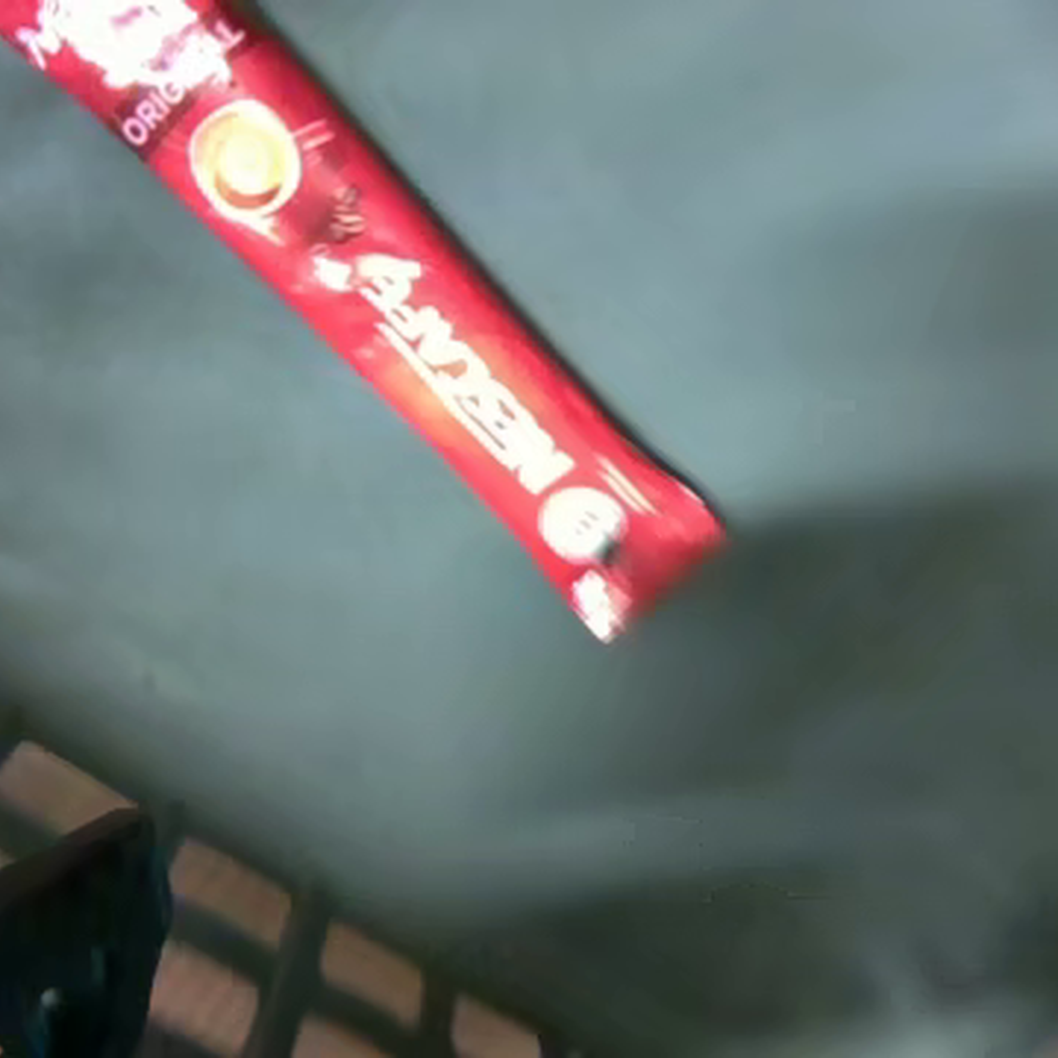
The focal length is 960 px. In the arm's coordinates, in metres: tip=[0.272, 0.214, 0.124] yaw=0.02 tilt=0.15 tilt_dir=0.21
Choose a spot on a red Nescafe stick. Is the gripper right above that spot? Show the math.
Red Nescafe stick: at (186, 77)
Where the gripper would land: (538, 507)
Error right in the image ≈ -0.052 m
Error up in the image ≈ 0.072 m
Image right, in the arm's axes = (cos(yaw), sin(yaw)) = (cos(0.02), sin(0.02)) = (1.000, 0.020)
Image up, in the arm's axes = (-sin(yaw), cos(yaw)) = (-0.020, 1.000)
Move = error right × image right + error up × image up = -0.052 × (1.000, 0.020) + 0.072 × (-0.020, 1.000) = (-0.053, 0.071) m
New position = tip + move = (0.272, 0.214) + (-0.053, 0.071) = (0.219, 0.285) m
Length of the move = √((-0.053)² + 0.071²) = 0.089 m
Lined up (within 0.02 m)? 0.089 ≥ 0.02, so no
